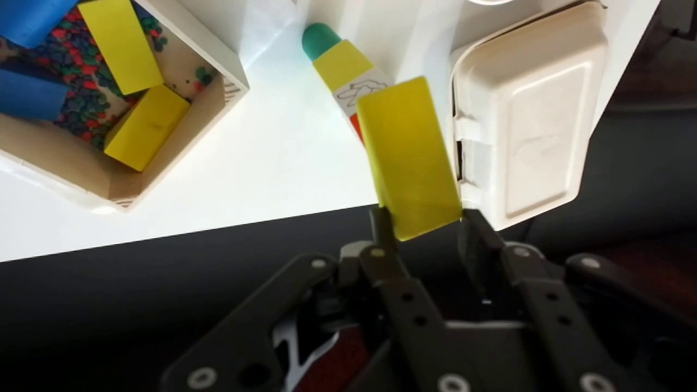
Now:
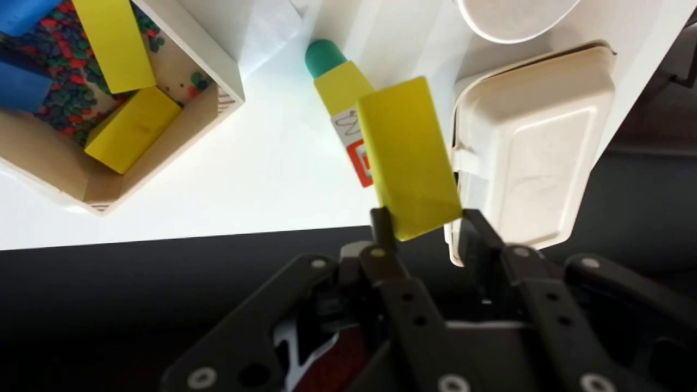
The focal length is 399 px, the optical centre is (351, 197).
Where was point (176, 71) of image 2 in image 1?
[181, 68]
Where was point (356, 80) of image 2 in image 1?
[354, 57]
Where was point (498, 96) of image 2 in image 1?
[493, 60]
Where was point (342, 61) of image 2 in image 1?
[337, 41]
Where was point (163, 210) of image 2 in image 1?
[182, 204]
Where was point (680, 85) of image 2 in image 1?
[682, 39]
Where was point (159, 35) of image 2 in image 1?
[162, 34]
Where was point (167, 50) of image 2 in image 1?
[171, 49]
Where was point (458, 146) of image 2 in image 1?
[458, 115]
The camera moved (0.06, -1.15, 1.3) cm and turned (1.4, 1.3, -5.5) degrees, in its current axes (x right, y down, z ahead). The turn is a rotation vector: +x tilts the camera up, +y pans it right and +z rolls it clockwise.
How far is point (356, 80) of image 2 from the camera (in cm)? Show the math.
Same point in image 1: (354, 57)
Lens distortion: small
Without the rotation = (354, 57) rotated by (-1.4, -1.3, 5.5) degrees = (358, 68)
Parallax in y = 68 − 80 = -12 px
Pixels from centre = 68 − 197 = -129 px
Depth = (focal length × move down − pixels from centre × move ahead) / parallax = (399 × (-1.15) − (-129) × 1.3) / (-12) = (-458.85 − (-167.7)) / (-12) = -291.15 / (-12) = 24.3 cm
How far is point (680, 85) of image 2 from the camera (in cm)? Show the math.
Same point in image 1: (682, 39)
Lens distortion: small
Without the rotation = (682, 39) rotated by (-1.4, -1.3, 5.5) degrees = (677, 84)
Parallax in x = 677 − 680 = -3 px, too small to triangulate
Depth by eye ≈ 144.7 cm
